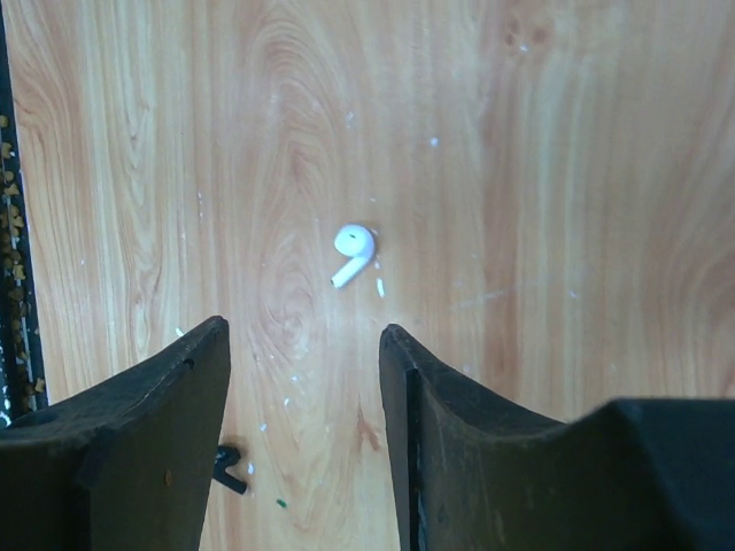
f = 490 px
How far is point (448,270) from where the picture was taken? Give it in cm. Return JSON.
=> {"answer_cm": 22.9}
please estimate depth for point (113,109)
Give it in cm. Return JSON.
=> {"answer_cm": 25.1}
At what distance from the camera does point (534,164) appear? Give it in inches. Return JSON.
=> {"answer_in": 8.5}
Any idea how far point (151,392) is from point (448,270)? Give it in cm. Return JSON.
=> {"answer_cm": 16.2}
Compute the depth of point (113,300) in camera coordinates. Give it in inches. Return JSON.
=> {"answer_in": 10.6}
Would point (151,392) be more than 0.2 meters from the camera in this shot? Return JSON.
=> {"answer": false}
